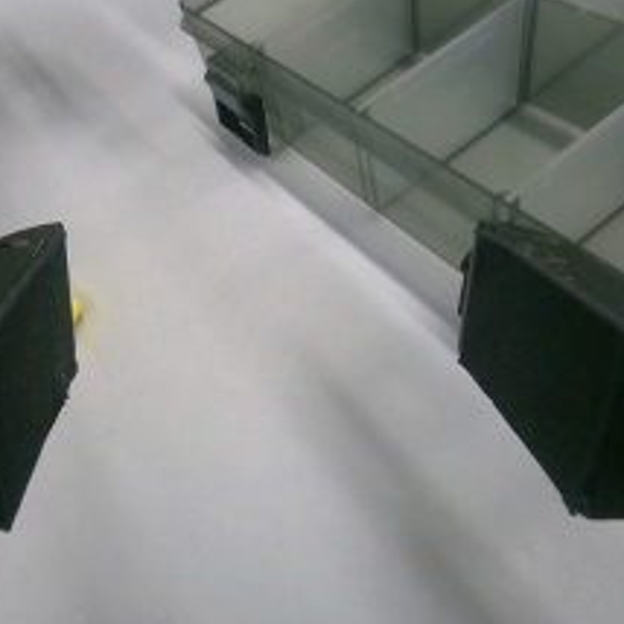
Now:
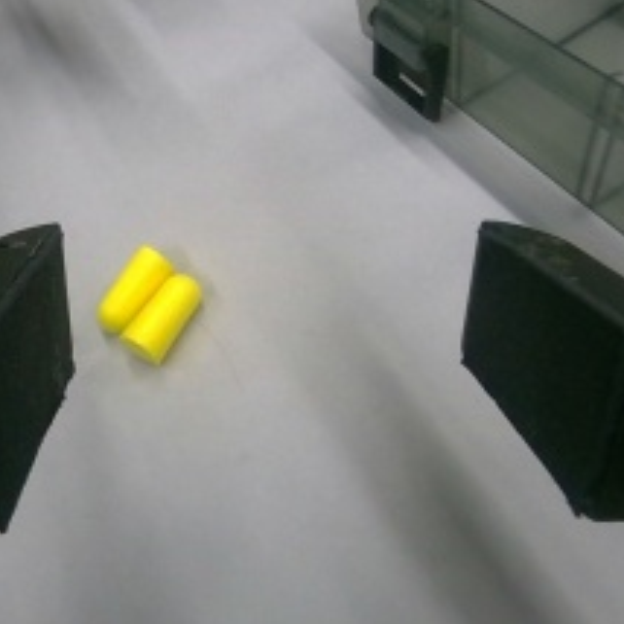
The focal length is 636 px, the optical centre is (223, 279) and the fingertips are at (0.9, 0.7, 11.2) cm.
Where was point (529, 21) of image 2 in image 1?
[309, 72]
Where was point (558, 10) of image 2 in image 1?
[355, 62]
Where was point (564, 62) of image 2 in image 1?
[323, 98]
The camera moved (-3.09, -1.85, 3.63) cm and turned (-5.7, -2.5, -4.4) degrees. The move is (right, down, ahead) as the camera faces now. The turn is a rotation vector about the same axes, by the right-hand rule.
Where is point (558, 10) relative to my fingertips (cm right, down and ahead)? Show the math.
In image 1: (355, 62)
Lens distortion: small
With the camera's turn undone = (355, 62) rotated by (5.7, 2.5, 4.4) degrees = (410, -2)
Disparity in x = 410 - 558 = -148 px
Pixels from centre = 410 - 223 = 187 px
Depth = (focal length * move right - pixels from centre * move ahead) / disparity = (636 * (-3.09) - 187 * 3.63) / (-148) = (-1965.24 - 678.81) / (-148) = -2644.05 / (-148) = 17.9 cm
Right of the camera = (x - centre x) * depth / focal length = (558 - 223) * 17.9 / 636 = 9.4 cm
Down from the camera = (y - centre y) * depth / focal length = (10 - 279) * 17.9 / 636 = -7.6 cm
From the fingertips = (right, down, depth) - fingertips = (9.4, -7.6, 17.9) - (0.9, 0.7, 11.2) = (8.5, -8.3, 6.7) cm
Between the fingers? no
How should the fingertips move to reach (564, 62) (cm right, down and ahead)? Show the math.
In image 1: (323, 98)
Lens distortion: small
With the camera's turn undone = (323, 98) rotated by (5.7, 2.5, 4.4) degrees = (372, 35)
Disparity in x = 372 - 564 = -192 px
Pixels from centre = 372 - 223 = 149 px
Depth = (focal length * move right - pixels from centre * move ahead) / disparity = (636 * (-3.09) - 149 * 3.63) / (-192) = (-1965.24 - 540.87) / (-192) = -2506.11 / (-192) = 13.1 cm
Right of the camera = (x - centre x) * depth / focal length = (564 - 223) * 13.1 / 636 = 7.0 cm
Down from the camera = (y - centre y) * depth / focal length = (62 - 279) * 13.1 / 636 = -4.5 cm
From the fingertips = (right, down, depth) - fingertips = (7.0, -4.5, 13.1) - (0.9, 0.7, 11.2) = (6.1, -5.2, 1.9) cm
Between the fingers? no
